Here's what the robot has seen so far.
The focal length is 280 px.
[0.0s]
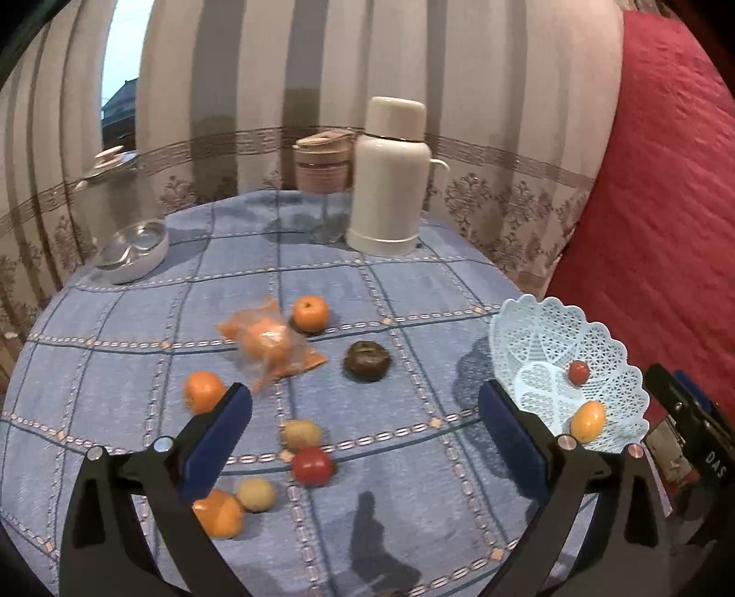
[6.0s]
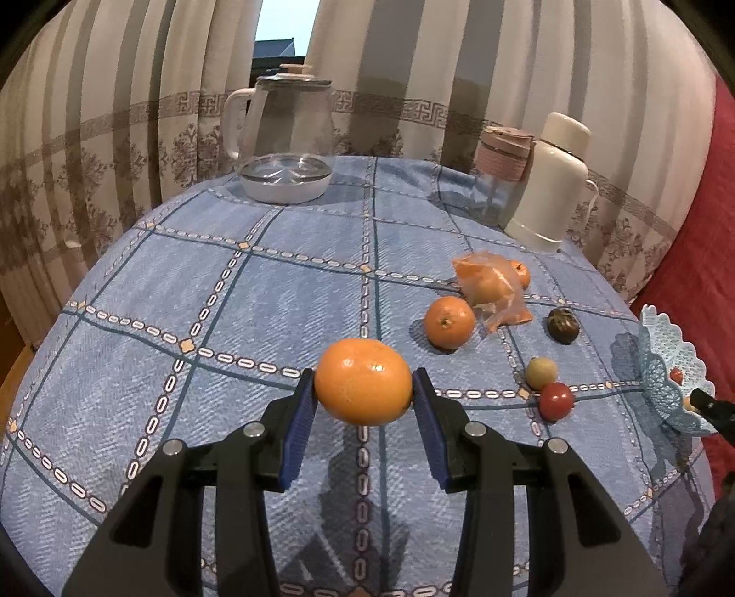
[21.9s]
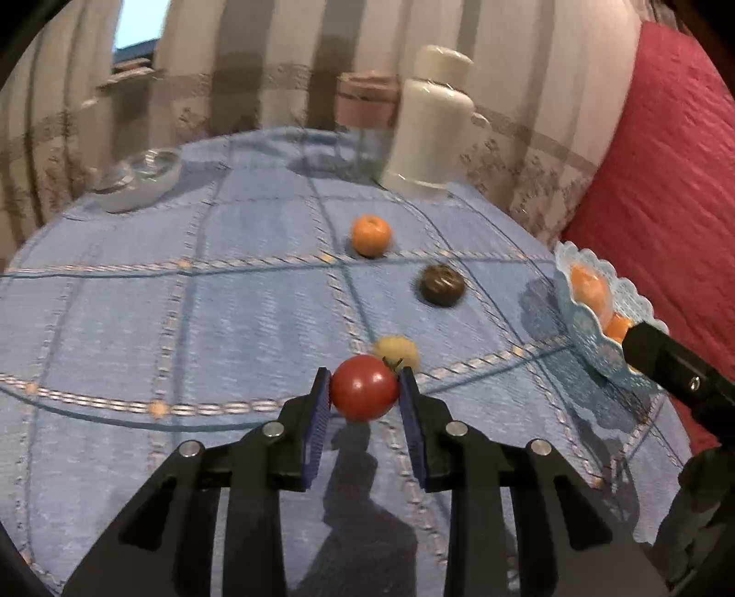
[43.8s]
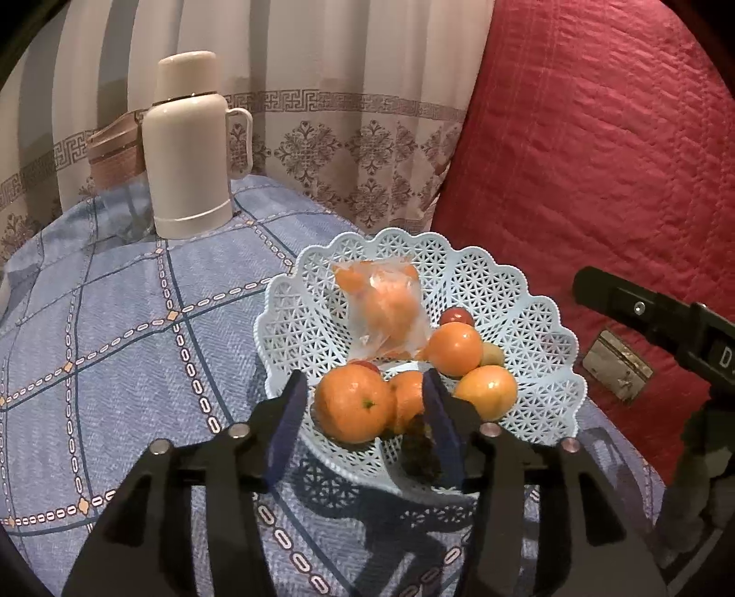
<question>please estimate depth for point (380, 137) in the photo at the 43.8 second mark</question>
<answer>640 millimetres</answer>
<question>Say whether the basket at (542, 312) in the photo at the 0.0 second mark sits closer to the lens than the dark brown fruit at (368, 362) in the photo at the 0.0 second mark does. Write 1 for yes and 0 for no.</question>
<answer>0</answer>
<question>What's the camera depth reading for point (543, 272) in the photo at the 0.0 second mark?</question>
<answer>907 millimetres</answer>
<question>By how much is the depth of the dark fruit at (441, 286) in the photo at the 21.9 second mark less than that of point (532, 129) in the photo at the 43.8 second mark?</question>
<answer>460 millimetres</answer>
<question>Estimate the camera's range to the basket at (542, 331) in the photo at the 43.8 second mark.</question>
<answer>193 millimetres</answer>
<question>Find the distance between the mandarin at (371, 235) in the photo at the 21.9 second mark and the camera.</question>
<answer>247 millimetres</answer>
